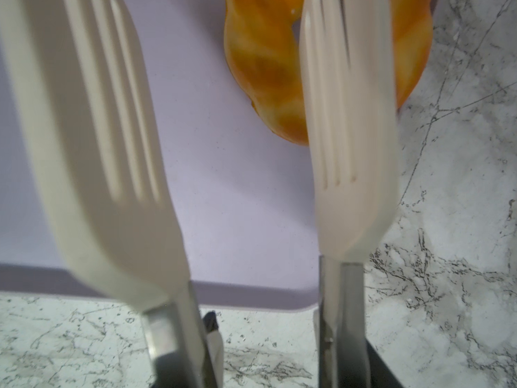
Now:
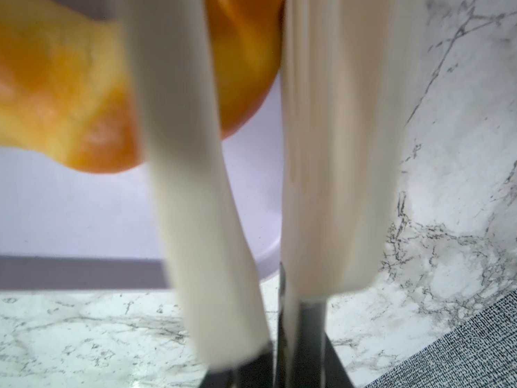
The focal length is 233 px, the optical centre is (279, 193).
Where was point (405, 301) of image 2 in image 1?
[449, 348]
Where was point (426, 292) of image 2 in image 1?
[469, 338]
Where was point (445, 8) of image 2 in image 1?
[420, 108]
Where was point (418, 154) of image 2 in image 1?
[425, 197]
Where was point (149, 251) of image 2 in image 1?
[232, 278]
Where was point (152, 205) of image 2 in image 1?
[241, 239]
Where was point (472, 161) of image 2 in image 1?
[471, 201]
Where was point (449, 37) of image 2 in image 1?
[427, 122]
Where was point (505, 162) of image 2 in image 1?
[500, 202]
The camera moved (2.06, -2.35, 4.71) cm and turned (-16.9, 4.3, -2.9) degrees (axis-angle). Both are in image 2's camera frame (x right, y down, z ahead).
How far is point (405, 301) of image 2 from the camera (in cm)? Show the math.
Same point in image 1: (449, 348)
Lens distortion: small, but non-square pixels can throw off triangulation
Depth by eye ~ 23.6 cm
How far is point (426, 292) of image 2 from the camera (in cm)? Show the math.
Same point in image 1: (469, 338)
Lens distortion: small, but non-square pixels can throw off triangulation
Depth by eye ~ 23.7 cm
